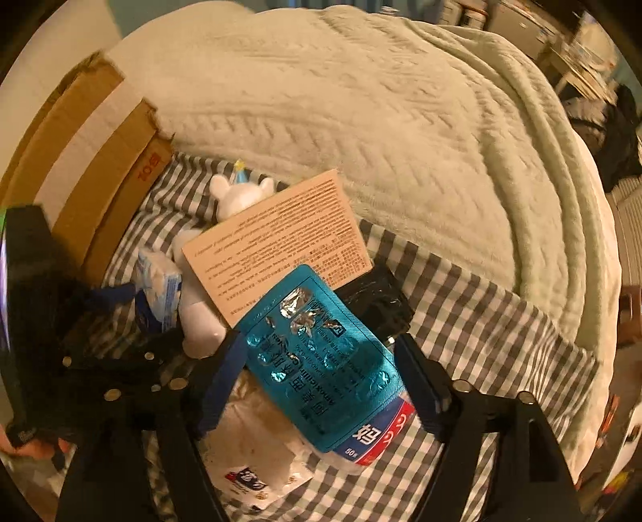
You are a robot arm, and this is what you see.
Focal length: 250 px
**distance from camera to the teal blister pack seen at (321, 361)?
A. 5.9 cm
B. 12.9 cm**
B

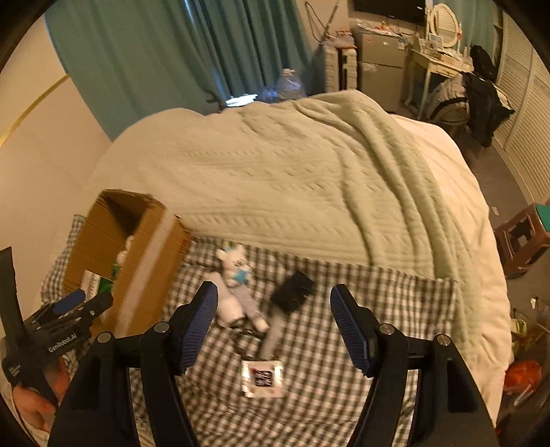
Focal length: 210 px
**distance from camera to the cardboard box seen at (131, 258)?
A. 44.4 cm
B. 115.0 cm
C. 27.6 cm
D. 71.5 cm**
C

